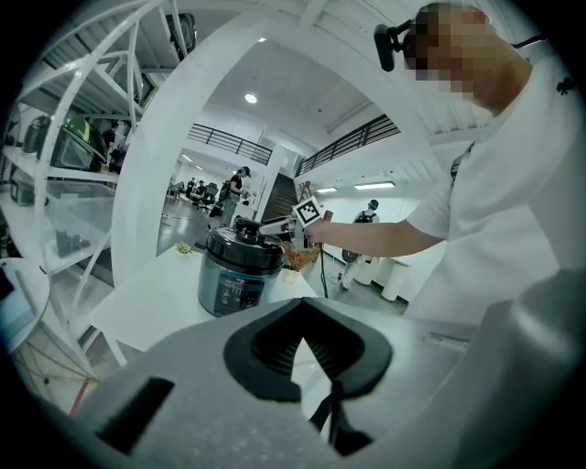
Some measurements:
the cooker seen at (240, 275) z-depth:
0.307m
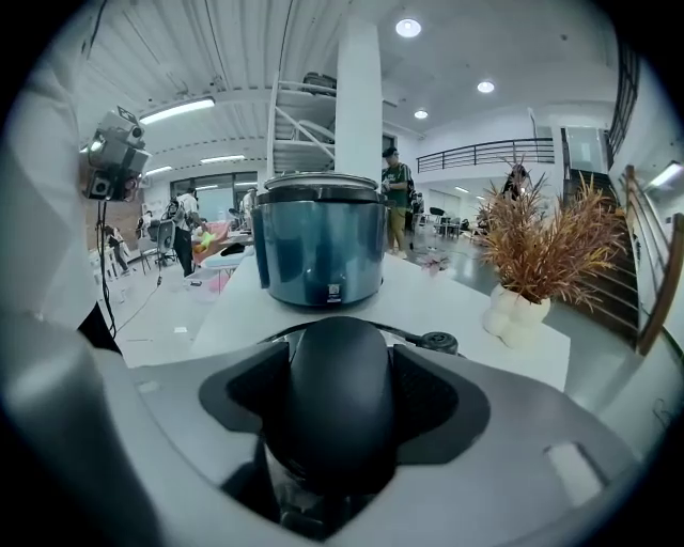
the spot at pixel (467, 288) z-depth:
0.355m
